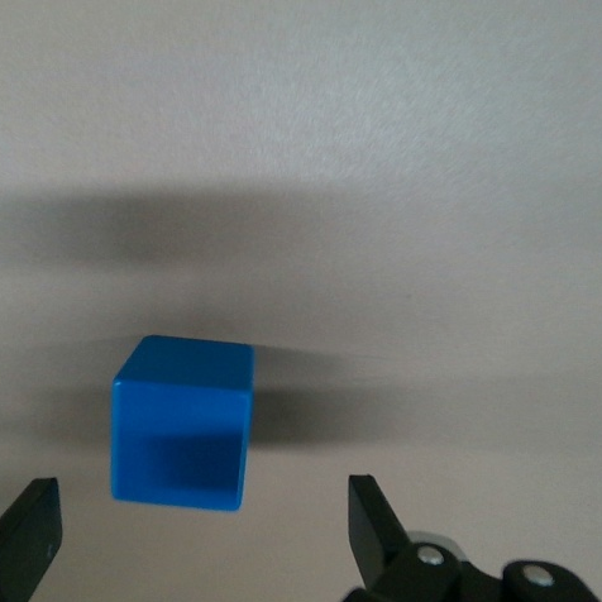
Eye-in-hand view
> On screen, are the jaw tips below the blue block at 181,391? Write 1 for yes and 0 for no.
1
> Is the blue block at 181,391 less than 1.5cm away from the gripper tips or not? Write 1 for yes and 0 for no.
0
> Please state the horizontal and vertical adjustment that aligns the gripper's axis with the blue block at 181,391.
0.9cm left, 2.7cm up
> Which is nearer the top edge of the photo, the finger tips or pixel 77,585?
the finger tips
